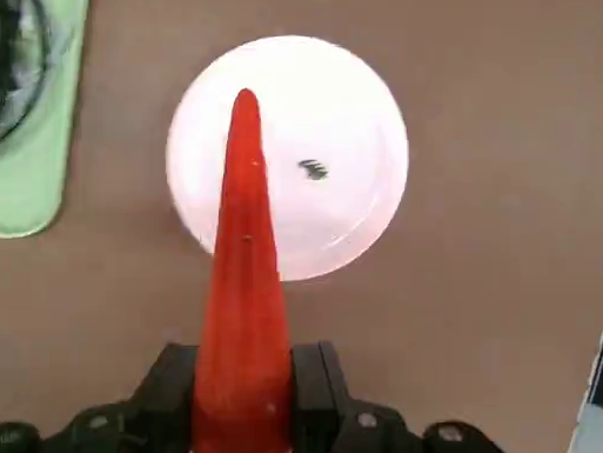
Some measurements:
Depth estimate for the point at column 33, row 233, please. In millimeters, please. 326 mm
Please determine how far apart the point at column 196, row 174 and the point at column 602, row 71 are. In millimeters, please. 351 mm
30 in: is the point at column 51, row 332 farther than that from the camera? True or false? false
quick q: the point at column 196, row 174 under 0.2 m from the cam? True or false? false
